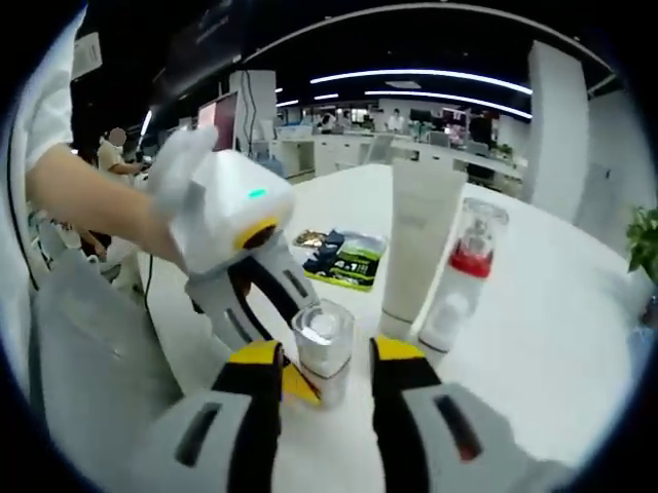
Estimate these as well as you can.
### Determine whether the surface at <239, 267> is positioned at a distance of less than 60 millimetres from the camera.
No

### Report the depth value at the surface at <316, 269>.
It's about 338 millimetres away.

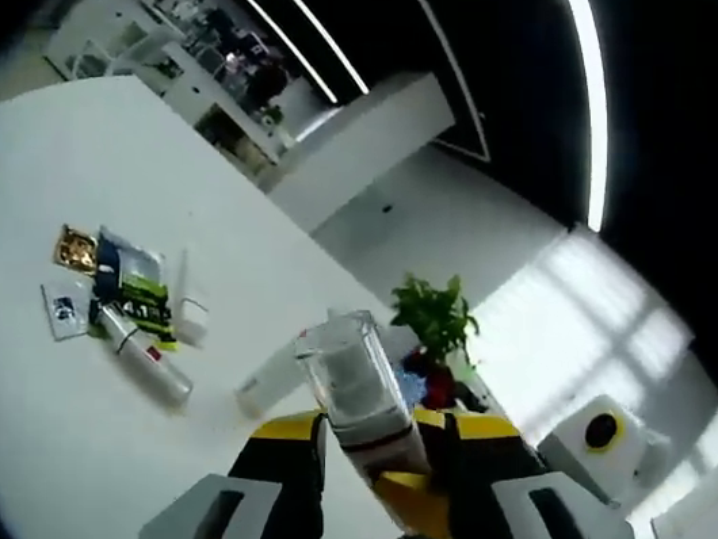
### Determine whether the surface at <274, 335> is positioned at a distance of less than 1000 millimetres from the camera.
Yes

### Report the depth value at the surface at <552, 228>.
It's about 2230 millimetres away.

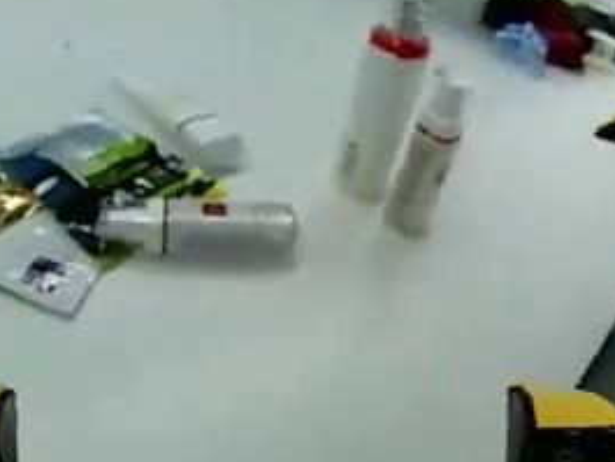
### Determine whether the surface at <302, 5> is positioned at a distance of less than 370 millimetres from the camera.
No

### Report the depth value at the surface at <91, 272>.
It's about 269 millimetres away.

